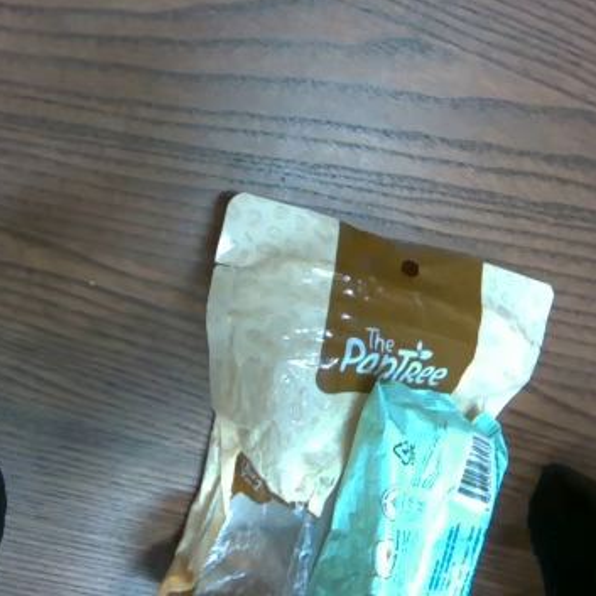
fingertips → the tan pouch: 4.5 inches.
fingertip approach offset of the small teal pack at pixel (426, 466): 3.2 inches.
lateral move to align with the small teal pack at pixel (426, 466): Right by 2.4 inches.
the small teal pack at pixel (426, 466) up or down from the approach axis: Down.
